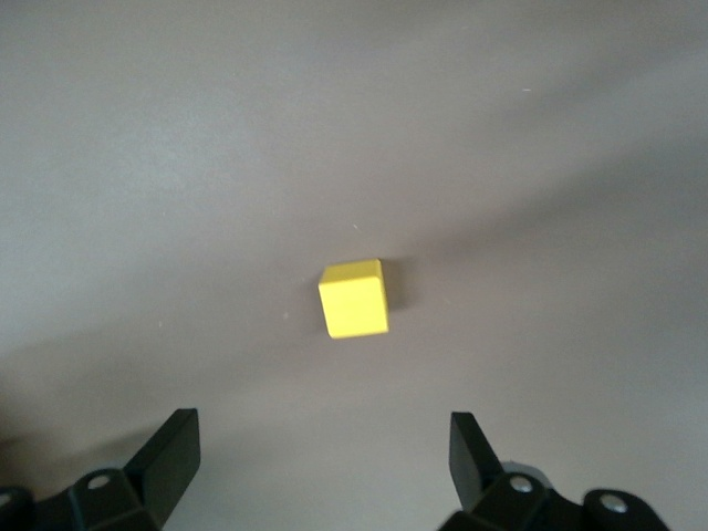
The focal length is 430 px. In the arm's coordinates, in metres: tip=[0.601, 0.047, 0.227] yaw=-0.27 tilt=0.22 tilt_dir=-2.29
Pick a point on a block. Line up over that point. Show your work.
Block: pixel (355, 300)
Spot straight below the gripper: (366, 254)
Error right in the image ≈ -0.006 m
Error up in the image ≈ -0.024 m
Image right, in the arm's axes = (cos(yaw), sin(yaw)) = (cos(-0.27), sin(-0.27)) = (0.964, -0.267)
Image up, in the arm's axes = (-sin(yaw), cos(yaw)) = (0.267, 0.964)
Move = error right × image right + error up × image up = -0.006 × (0.964, -0.267) + (-0.024) × (0.267, 0.964) = (-0.012, -0.022) m
Target = tip + move = (0.601, 0.047) + (-0.012, -0.022) = (0.589, 0.025) m
Distance to move = √((-0.012)² + (-0.022)²) = 0.025 m
Lined up before the move (within 0.02 m)? 0.025 ≥ 0.02, so no
